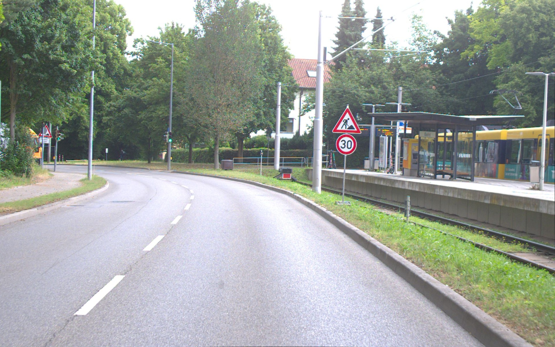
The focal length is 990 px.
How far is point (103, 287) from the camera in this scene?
11.1m

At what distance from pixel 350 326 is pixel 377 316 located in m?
0.67

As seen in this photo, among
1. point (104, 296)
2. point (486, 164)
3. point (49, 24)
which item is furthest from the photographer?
point (486, 164)

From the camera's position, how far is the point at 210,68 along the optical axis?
6888cm

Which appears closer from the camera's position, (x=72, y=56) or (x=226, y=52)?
(x=72, y=56)

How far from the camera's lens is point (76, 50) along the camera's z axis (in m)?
42.7

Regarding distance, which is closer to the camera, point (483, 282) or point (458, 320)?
point (458, 320)

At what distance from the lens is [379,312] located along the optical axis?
9430 mm

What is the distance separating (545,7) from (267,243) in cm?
5320

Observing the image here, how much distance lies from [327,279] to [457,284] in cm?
193

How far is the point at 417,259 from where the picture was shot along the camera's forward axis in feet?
42.2

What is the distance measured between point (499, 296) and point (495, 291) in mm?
625

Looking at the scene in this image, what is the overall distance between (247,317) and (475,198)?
23182 millimetres

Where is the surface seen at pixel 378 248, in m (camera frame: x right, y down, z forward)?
(1.57, 1.19, 15.16)

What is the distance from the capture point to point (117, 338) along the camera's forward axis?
806cm

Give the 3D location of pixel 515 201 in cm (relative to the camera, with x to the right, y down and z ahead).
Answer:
(664, 87, 2740)

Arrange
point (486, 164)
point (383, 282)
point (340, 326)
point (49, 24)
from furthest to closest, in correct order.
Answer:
point (486, 164) → point (49, 24) → point (383, 282) → point (340, 326)

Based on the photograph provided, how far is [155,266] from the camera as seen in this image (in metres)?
13.1

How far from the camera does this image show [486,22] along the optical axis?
251 feet

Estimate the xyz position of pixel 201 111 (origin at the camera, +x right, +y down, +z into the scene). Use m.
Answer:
(-5.35, -4.18, 71.41)

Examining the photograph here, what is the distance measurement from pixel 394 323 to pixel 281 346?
1433 mm

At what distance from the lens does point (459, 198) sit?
3606cm
